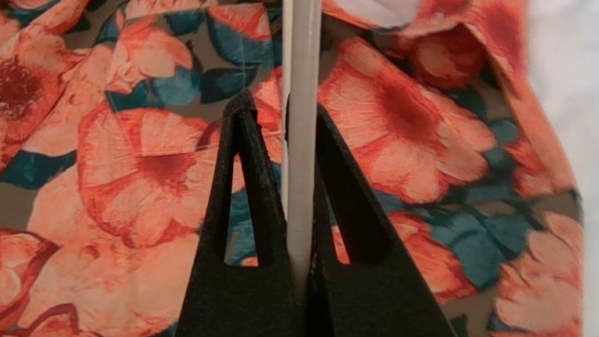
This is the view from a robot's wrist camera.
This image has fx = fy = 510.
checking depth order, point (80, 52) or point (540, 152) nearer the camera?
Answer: point (540, 152)
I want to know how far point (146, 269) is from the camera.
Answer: 257 mm
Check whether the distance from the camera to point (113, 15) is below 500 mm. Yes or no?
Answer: yes
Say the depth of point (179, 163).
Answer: 284 mm
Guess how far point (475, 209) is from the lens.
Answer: 265 mm
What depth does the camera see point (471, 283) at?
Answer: 250 mm
